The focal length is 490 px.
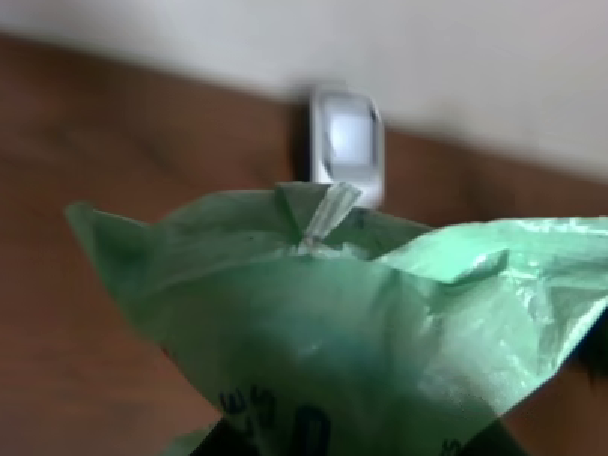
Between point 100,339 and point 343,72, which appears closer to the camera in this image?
point 100,339

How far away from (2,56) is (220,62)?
0.206m

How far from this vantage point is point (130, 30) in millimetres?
499

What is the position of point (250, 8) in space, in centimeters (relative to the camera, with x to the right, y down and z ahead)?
(-5.2, -21.6, 47.8)

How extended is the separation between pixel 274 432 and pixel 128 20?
19.80 inches

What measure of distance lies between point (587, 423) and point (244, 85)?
65.9 cm

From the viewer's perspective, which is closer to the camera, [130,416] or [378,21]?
[130,416]

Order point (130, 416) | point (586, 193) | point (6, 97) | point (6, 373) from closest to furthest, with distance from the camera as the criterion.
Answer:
point (6, 373), point (130, 416), point (6, 97), point (586, 193)

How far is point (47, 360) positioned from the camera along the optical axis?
0.423 meters

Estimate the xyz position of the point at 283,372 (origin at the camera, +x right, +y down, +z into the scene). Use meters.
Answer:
(-0.003, 0.022, 0.077)

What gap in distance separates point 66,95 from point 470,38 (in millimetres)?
429

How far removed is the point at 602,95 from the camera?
660 mm

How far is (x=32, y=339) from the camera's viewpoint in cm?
42.2

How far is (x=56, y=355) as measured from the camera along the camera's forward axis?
42.6 centimetres

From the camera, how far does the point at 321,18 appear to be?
1.624 ft

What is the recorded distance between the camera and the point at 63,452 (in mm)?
409

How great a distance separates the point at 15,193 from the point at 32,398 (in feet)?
0.569

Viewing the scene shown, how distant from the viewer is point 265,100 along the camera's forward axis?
1.941 feet

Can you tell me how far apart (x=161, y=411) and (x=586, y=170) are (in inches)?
32.13

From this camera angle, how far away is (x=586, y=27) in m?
0.520

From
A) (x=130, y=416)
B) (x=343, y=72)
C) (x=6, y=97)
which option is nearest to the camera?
(x=130, y=416)

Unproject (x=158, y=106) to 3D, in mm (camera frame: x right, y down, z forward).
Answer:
(-153, -130, 531)
